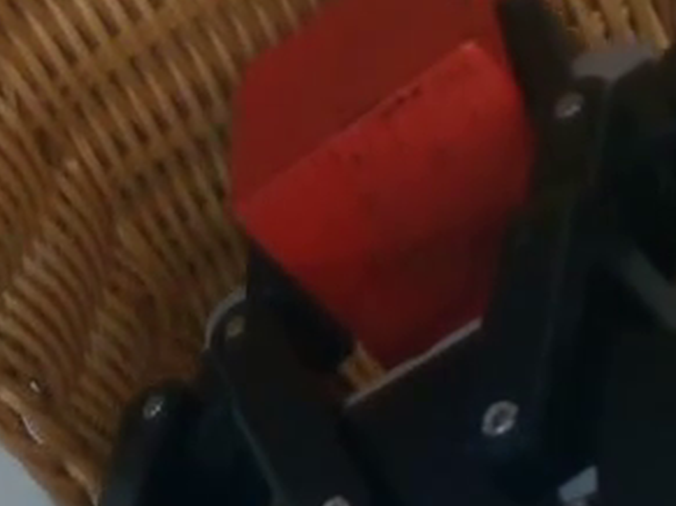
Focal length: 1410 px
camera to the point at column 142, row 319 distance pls Roughly 12.8 in from the viewpoint.
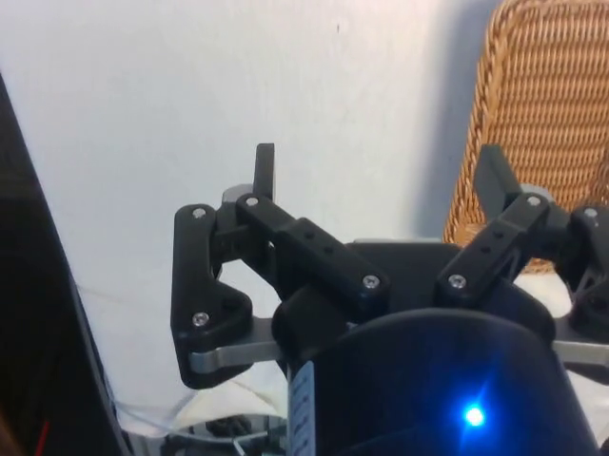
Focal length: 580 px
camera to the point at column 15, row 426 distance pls Roughly 42.4 in from the viewpoint.
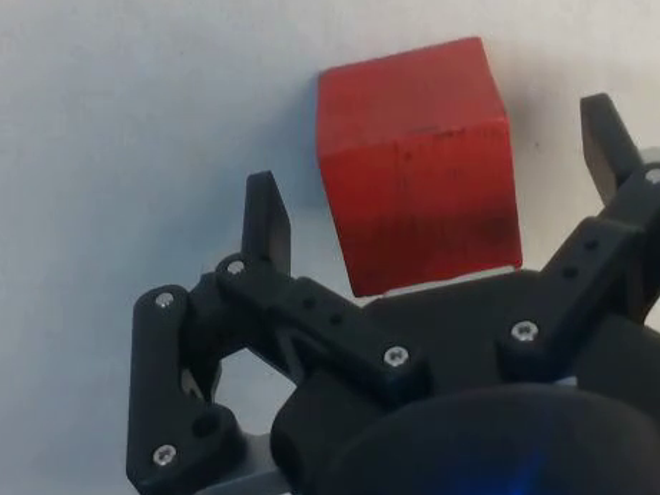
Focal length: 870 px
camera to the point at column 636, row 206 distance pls Roughly 6.6 in from the viewpoint.
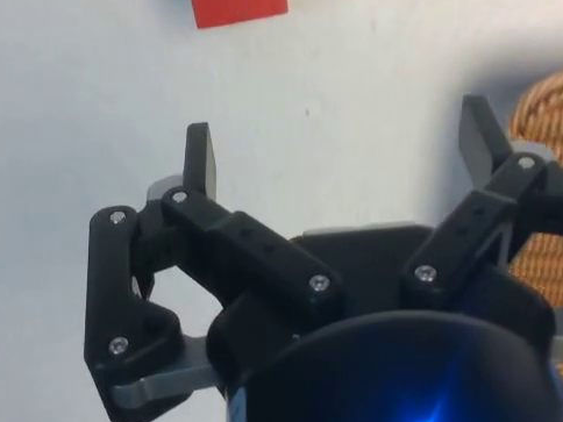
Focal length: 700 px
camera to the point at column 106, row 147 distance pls Roughly 18.4 in from the viewpoint.
